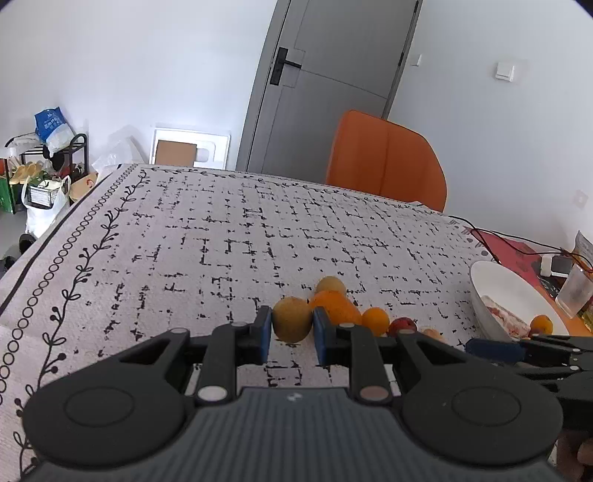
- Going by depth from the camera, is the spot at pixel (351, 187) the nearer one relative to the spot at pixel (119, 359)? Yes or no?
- no
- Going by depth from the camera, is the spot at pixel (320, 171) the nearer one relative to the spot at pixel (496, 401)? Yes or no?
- no
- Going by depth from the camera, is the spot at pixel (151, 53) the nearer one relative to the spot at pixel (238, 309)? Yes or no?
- no
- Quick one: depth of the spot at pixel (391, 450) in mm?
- about 40 mm
